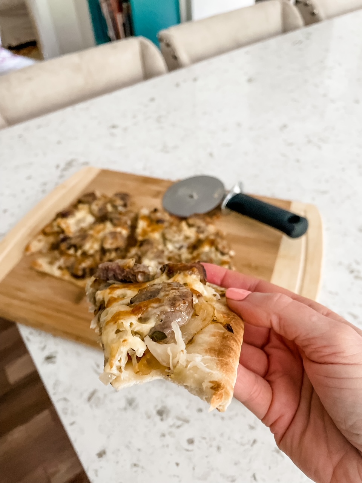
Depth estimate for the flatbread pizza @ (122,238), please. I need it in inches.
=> 24.7 inches
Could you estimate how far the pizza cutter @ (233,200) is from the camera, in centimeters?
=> 64.4 centimeters
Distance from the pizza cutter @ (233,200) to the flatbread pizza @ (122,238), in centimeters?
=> 14.6 centimeters
